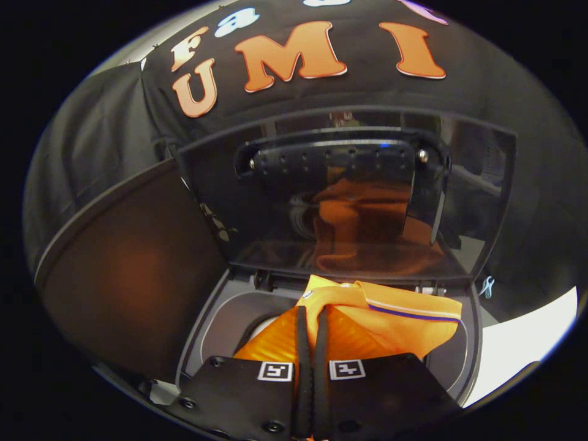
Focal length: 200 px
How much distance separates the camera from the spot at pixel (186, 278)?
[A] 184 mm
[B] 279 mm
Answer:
[B] 279 mm
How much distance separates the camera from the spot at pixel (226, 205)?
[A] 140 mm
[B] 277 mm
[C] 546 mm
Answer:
[B] 277 mm
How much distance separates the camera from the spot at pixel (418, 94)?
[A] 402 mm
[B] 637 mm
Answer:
[A] 402 mm
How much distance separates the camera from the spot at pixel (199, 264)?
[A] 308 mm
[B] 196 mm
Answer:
[A] 308 mm
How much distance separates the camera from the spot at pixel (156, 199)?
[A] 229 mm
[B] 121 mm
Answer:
[A] 229 mm
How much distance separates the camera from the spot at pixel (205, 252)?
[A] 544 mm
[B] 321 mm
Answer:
[B] 321 mm
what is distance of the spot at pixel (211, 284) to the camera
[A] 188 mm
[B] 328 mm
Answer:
[B] 328 mm
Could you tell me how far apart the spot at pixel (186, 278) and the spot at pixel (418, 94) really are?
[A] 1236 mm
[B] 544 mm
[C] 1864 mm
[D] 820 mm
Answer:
[D] 820 mm
